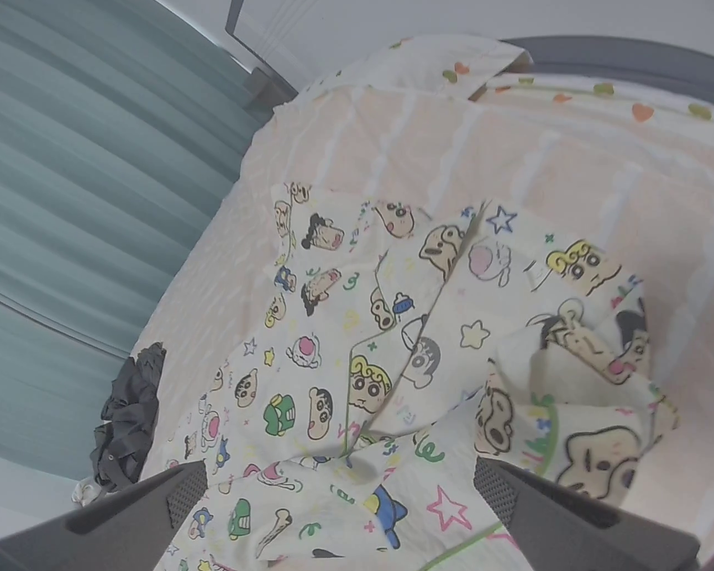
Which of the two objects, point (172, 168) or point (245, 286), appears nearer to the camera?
point (245, 286)

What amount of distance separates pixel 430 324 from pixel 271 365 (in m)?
0.212

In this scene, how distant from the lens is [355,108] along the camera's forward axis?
1.103 feet

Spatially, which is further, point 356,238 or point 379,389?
point 356,238

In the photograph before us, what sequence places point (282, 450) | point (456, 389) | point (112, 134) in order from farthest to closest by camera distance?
point (112, 134)
point (282, 450)
point (456, 389)

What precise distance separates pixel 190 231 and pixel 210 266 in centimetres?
76.9

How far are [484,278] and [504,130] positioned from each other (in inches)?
5.88

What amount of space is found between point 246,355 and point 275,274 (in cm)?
12.3

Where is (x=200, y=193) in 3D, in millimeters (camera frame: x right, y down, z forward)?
(-798, -494, 1337)

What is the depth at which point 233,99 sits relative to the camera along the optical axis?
1277 millimetres

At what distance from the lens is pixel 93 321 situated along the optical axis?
1.226m

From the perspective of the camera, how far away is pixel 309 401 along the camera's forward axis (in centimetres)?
26.8

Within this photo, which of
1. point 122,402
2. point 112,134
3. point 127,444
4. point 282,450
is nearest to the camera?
point 282,450

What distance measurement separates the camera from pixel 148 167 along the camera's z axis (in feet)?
3.770

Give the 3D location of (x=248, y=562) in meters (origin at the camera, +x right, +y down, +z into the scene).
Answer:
(-0.102, 0.266, 0.186)

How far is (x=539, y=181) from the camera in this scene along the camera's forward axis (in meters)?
0.212

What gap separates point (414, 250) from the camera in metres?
0.246

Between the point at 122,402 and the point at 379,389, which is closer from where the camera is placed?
the point at 379,389

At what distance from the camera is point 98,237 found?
1123mm

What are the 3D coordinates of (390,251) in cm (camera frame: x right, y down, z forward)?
(3.2, -3.2, 26.9)

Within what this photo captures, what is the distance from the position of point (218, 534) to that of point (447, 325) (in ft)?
1.072

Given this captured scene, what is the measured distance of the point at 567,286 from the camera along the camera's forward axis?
0.168 metres

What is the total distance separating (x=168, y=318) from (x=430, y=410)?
1022mm
